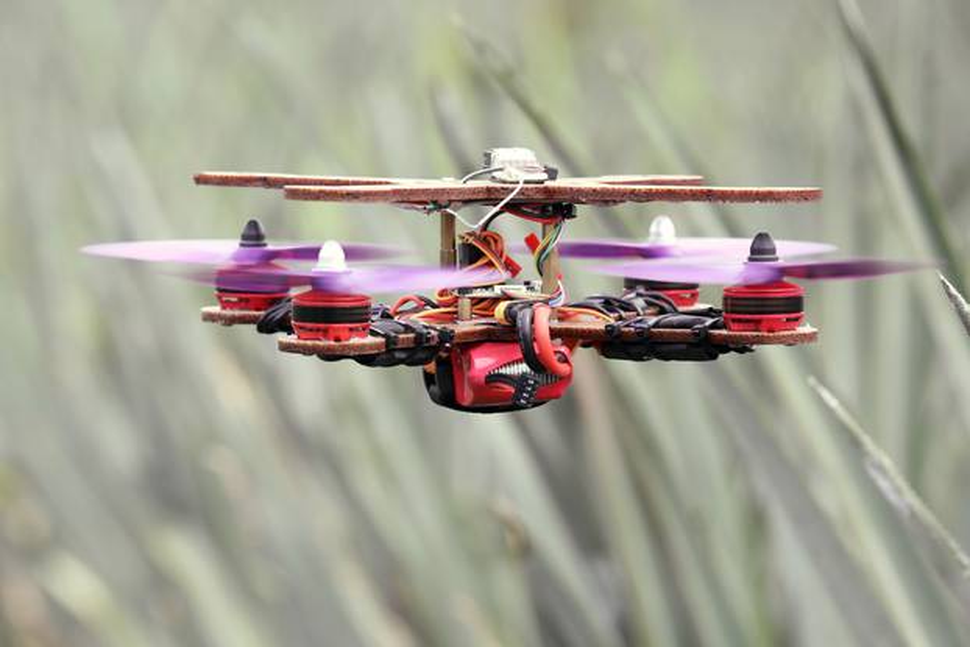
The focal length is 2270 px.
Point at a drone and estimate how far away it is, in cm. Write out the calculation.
Pixel: (488, 292)
Endpoints: (89, 248), (919, 267)
Size in pixels = √((919 − 89)² + (267 − 248)²) = 830 px
Actual size ≈ 31.5 cm
Distance = focal length × actual size / size in pixels = 2270 × 31.5 / 830 = 86.2 cm
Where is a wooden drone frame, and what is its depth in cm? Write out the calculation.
Pixel: (495, 195)
Endpoints: (195, 181), (813, 200)
Size in pixels = √((813 − 195)² + (200 − 181)²) = 618 px
Actual size ≈ 22.5 cm
Distance = focal length × actual size / size in pixels = 2270 × 22.5 / 618 = 82.6 cm
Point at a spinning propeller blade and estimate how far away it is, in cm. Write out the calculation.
Pixel: (757, 267)
Endpoints: (594, 270), (931, 264)
Size in pixels = √((931 − 594)² + (270 − 264)²) = 337 px
Actual size ≈ 12.5 cm
Distance = focal length × actual size / size in pixels = 2270 × 12.5 / 337 = 84.2 cm
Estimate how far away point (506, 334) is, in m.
0.873
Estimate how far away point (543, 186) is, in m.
0.844
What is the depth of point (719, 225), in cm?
101.1
